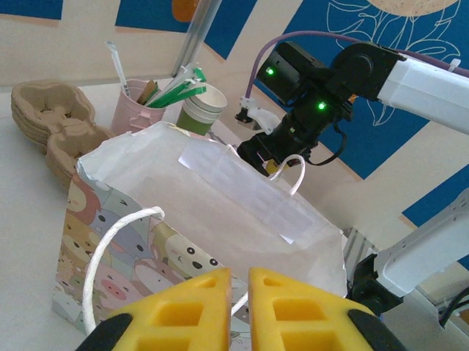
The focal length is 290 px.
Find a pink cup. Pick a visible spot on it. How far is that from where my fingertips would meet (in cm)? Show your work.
Where the fingertips would meet: at (239, 282), depth ≈ 9.4 cm
Pink cup: at (134, 117), depth ≈ 54.0 cm
Forward = object depth - fingertip depth = 54.0 - 9.4 = 44.6 cm
Right of the fingertips ≈ -19.0 cm
Down from the fingertips ≈ -14.4 cm
Total distance = sqrt(forward^2 + right^2 + down^2) = sqrt(44.6^2 + (-19.0)^2 + (-14.4)^2) = 50.6 cm
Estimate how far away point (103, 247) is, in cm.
13.7
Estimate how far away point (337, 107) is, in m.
0.383
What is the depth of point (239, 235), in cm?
32.5
